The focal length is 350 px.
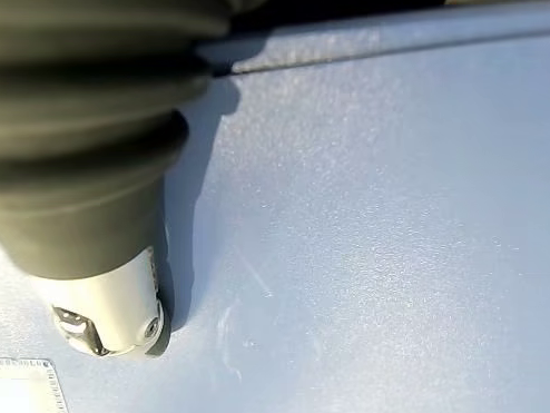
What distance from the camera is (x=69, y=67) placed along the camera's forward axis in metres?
0.100

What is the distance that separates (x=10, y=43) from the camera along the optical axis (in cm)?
8.7

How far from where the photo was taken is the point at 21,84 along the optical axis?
0.304 feet

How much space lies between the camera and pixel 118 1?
0.101m

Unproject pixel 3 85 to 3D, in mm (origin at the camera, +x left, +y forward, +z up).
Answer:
(77, 91, 35)

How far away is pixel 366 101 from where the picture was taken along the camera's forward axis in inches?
4.99

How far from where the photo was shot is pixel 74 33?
0.095 metres

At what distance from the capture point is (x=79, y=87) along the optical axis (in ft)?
0.333

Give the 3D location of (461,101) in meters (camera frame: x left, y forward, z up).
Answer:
(-0.061, 0.127, 0.035)

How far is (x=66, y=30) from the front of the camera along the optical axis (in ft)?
0.305

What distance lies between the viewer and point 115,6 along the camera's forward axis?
0.332 feet
